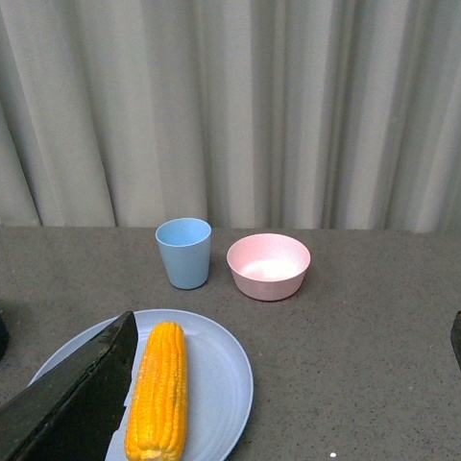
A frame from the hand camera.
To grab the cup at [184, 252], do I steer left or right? Should be left.
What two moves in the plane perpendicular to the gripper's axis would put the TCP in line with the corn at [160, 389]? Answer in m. Go 0.095 m to the left and 0.230 m down.
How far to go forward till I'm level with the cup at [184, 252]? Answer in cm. Close to 35.4 cm.
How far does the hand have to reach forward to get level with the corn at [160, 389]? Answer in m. 0.157 m forward.
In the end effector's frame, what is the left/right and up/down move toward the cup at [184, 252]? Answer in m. The alignment correction needed for the cup at [184, 252] in the end effector's frame is 0.103 m to the left and 0.206 m down.
